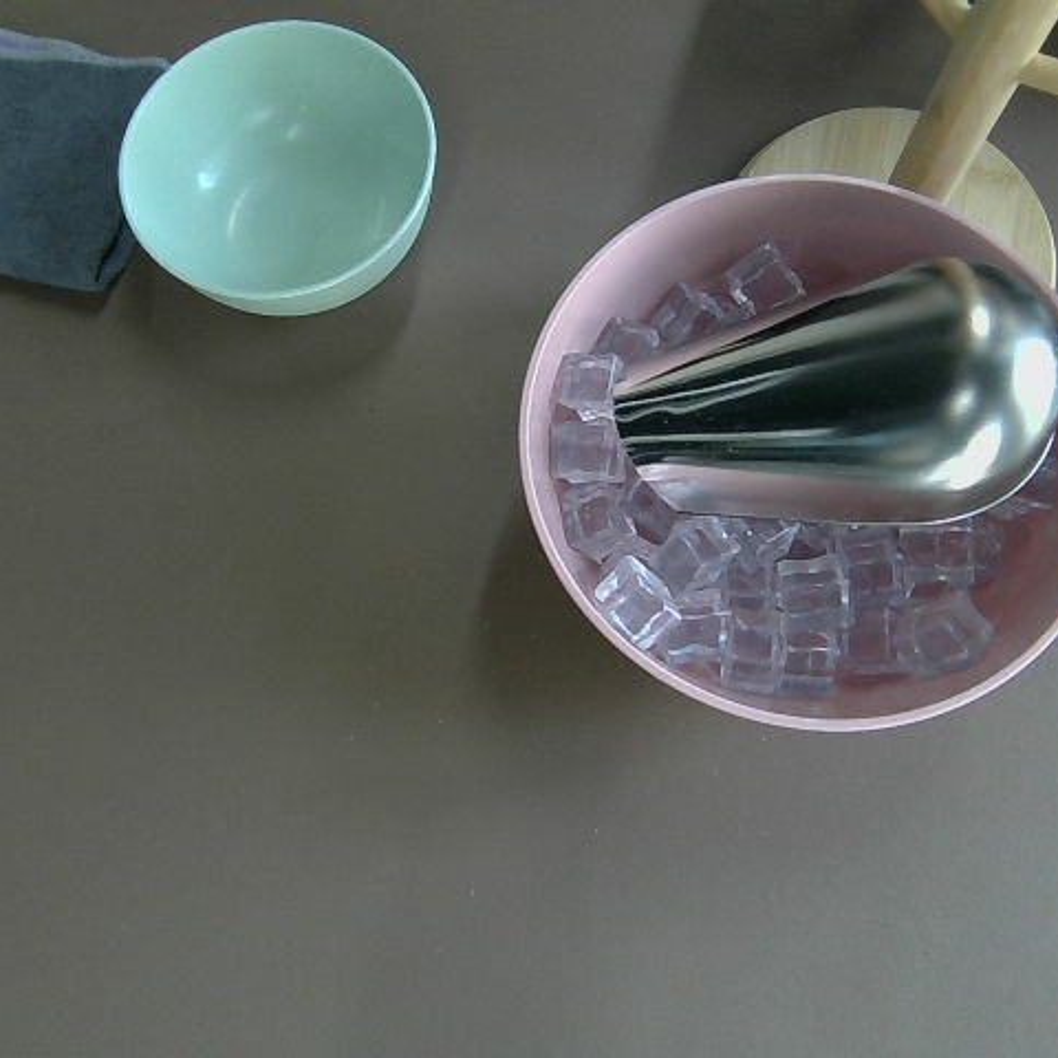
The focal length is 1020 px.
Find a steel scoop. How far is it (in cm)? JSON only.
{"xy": [902, 402], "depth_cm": 33.0}
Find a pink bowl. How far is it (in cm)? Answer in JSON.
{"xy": [843, 230], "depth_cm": 38.4}
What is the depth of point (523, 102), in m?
0.493
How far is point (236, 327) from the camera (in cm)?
46.8
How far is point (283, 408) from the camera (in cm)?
45.6
